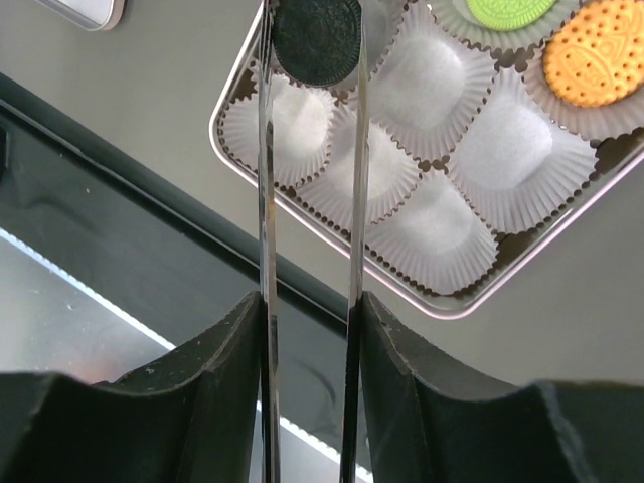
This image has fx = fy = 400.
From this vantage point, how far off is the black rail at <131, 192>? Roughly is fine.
The black rail at <131, 192> appears at a camera distance of 335 millimeters.
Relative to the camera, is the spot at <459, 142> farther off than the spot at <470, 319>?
no
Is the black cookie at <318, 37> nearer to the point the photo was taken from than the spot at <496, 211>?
yes
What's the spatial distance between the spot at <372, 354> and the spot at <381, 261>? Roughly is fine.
The distance separating the spot at <372, 354> and the spot at <381, 261> is roughly 136 millimeters.
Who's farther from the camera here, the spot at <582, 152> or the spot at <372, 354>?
Of the spot at <582, 152> and the spot at <372, 354>, the more distant from the viewpoint is the spot at <582, 152>.
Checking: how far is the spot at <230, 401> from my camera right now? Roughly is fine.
From the viewpoint of this photo, the spot at <230, 401> is 84 millimeters away.
